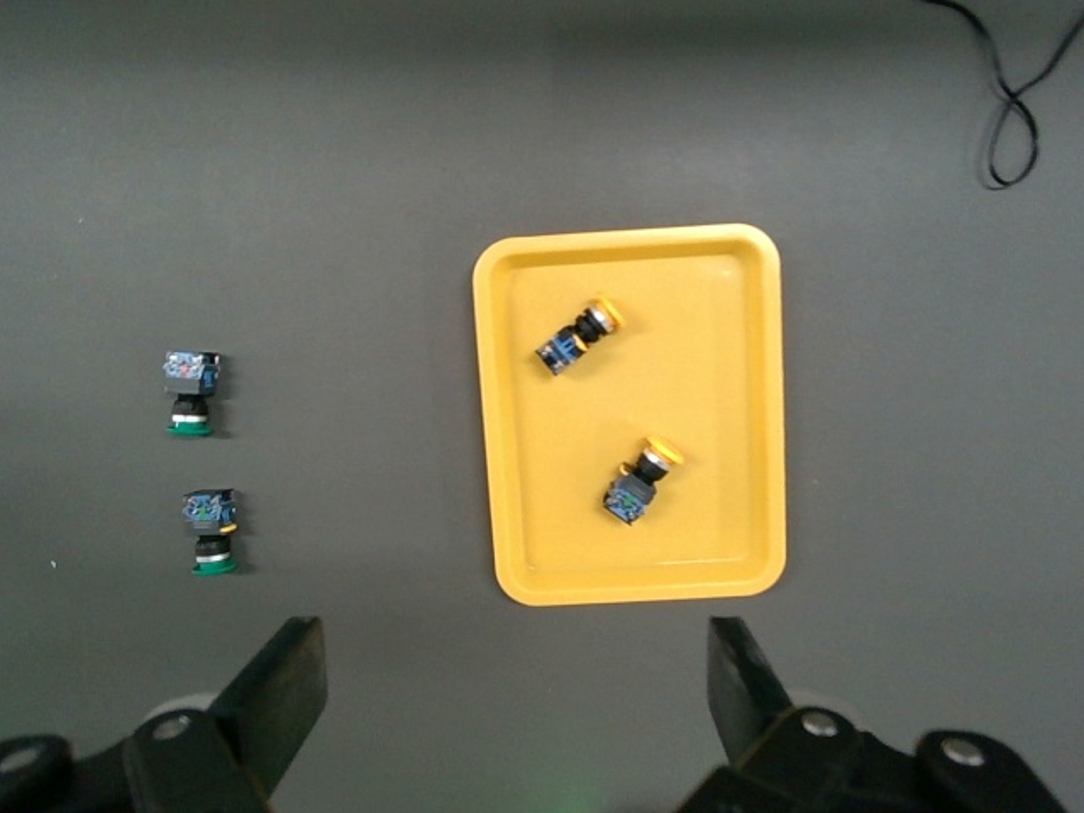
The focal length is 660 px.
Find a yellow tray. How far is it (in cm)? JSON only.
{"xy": [690, 373], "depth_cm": 60.3}
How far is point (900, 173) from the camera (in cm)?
57.7
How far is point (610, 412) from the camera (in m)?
0.61
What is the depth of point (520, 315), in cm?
60.2
